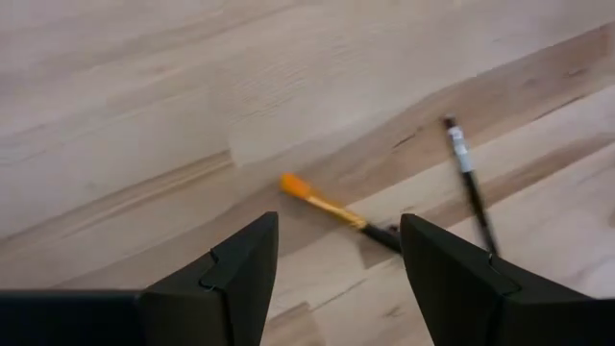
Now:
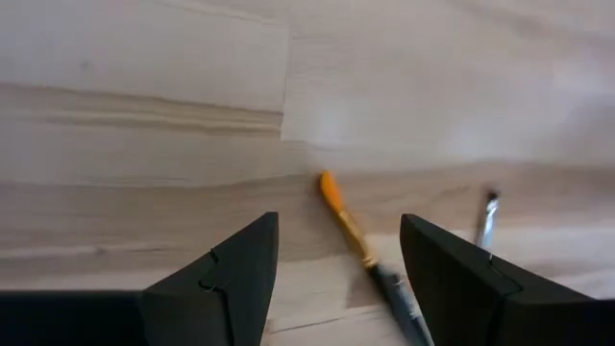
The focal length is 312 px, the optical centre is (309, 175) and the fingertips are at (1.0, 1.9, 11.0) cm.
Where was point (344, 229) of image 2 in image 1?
[321, 209]
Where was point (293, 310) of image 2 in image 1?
[320, 287]
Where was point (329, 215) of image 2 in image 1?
[306, 203]
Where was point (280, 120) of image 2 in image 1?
[230, 154]
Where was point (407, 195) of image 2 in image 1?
[367, 159]
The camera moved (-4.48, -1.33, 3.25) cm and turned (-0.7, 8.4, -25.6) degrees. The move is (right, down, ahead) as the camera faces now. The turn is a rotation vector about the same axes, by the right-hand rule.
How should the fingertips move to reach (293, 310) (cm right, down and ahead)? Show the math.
Same point in image 1: (320, 287)
Lens distortion: small
Corrected for the turn = (320, 287) rotated by (0.7, -8.4, 25.6) degrees = (226, 268)
Disparity in x = 226 - 293 = -67 px
Pixels from centre = 226 - 309 = -83 px
Depth = (focal length × move right - pixels from centre × move ahead) / disparity = (312 × (-4.48) - (-83) × 3.25) / (-67) = (-1397.76 - (-269.75)) / (-67) = -1128.01 / (-67) = 16.8 cm
Right of the camera = (x - centre x) × depth / focal length = (293 - 309) × 16.8 / 312 = -0.9 cm
Down from the camera = (y - centre y) × depth / focal length = (310 - 175) × 16.8 / 312 = 7.3 cm
From the fingertips = (right, down, depth) - fingertips = (-0.9, 7.3, 16.8) - (1.0, 1.9, 11.0) = (-1.9, 5.4, 5.8) cm
Is that point where the fingertips would close? no
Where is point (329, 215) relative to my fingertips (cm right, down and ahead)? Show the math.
Same point in image 1: (306, 203)
Lens distortion: small
Corrected for the turn = (306, 203) rotated by (0.7, -8.4, 25.6) degrees = (250, 185)
Disparity in x = 250 - 329 = -79 px
Pixels from centre = 250 - 309 = -59 px
Depth = (focal length × move right - pixels from centre × move ahead) / disparity = (312 × (-4.48) - (-59) × 3.25) / (-79) = (-1397.76 - (-191.75)) / (-79) = -1206.01 / (-79) = 15.3 cm
Right of the camera = (x - centre x) × depth / focal length = (329 - 309) × 15.3 / 312 = 1.0 cm
Down from the camera = (y - centre y) × depth / focal length = (215 - 175) × 15.3 / 312 = 2.0 cm
From the fingertips = (right, down, depth) - fingertips = (1.0, 2.0, 15.3) - (1.0, 1.9, 11.0) = (0.0, 0.1, 4.3) cm
Is that point where the fingertips would close? no
